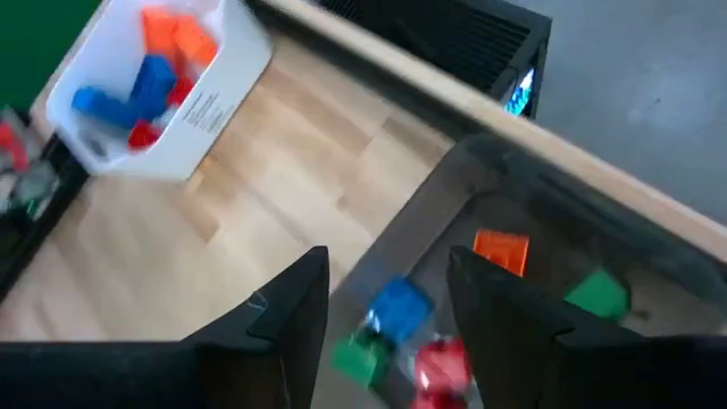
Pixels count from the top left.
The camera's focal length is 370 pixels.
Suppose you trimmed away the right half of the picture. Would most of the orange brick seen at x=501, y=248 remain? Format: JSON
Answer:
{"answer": "no"}
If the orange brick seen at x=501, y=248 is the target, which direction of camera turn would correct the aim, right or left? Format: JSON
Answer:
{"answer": "right"}
